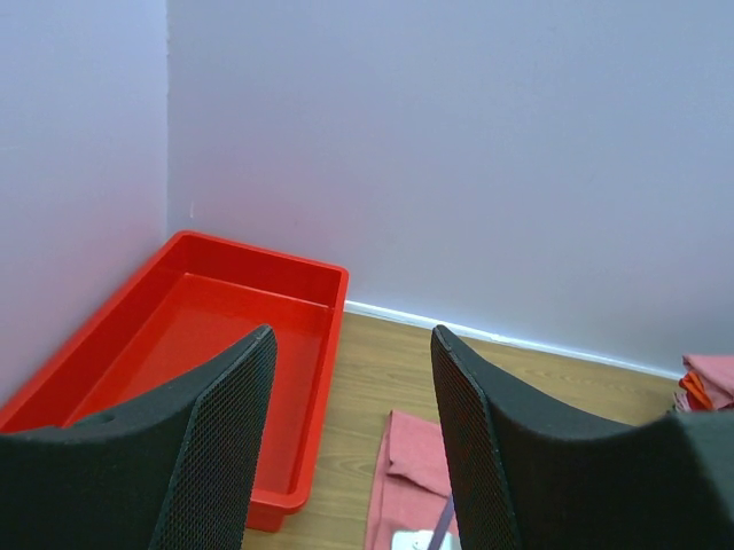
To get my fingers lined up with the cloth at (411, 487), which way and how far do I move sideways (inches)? right: 2.2 in
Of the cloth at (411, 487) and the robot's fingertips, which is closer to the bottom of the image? the cloth at (411, 487)
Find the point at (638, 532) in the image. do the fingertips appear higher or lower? higher
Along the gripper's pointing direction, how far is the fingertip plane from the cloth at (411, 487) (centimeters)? 7.0 cm
